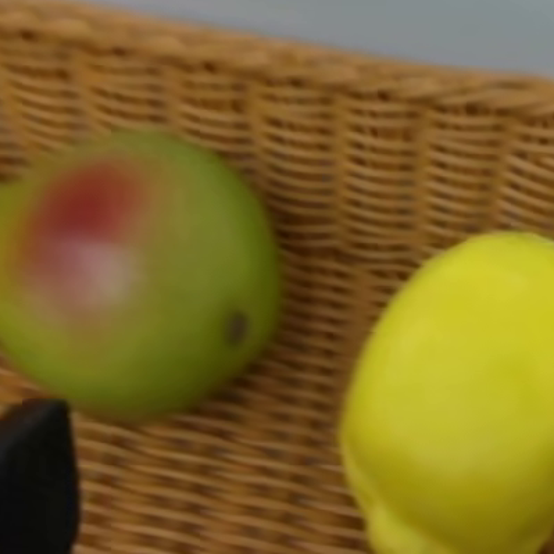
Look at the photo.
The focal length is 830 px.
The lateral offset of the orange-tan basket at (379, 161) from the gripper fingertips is 0.003 meters to the left.
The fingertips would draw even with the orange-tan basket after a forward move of 0.126 meters.
